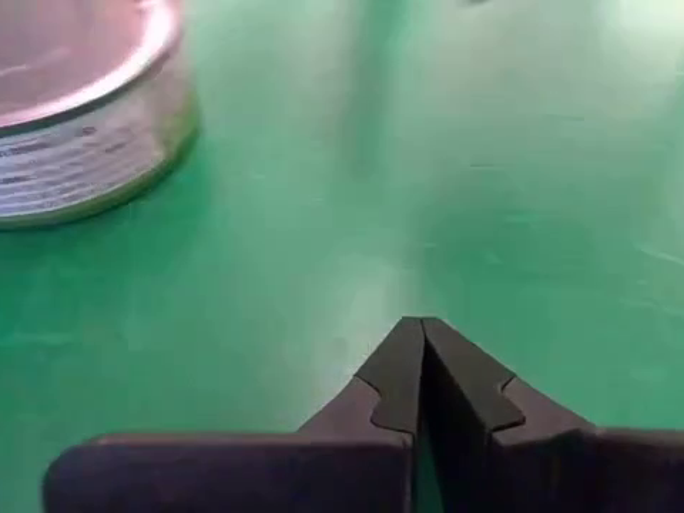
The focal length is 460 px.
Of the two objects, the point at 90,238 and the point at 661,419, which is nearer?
the point at 661,419

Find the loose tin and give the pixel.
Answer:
(50, 114)

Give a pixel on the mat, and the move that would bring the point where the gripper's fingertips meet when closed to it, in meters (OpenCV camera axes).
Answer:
(415, 271), offset (0.001, -0.016, 0.023)

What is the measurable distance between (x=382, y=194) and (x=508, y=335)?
0.195 feet

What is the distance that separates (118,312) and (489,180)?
0.386 feet

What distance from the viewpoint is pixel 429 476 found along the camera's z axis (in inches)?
3.43

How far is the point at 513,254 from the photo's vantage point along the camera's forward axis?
0.13 m

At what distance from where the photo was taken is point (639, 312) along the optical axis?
4.77 inches

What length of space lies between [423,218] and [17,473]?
0.12 m

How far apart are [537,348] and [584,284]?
0.03 meters

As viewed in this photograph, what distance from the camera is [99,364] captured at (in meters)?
0.12

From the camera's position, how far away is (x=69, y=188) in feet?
0.43

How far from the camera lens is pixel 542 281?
5.01 inches

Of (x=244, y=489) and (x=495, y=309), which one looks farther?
(x=495, y=309)

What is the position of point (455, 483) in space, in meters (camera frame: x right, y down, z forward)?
(0.018, 0.037, 0.073)

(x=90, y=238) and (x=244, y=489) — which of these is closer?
(x=244, y=489)

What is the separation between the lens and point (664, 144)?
6.31 inches

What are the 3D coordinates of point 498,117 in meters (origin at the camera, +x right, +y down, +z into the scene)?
(0.059, -0.052, 0.169)

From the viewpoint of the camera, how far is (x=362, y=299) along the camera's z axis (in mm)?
127
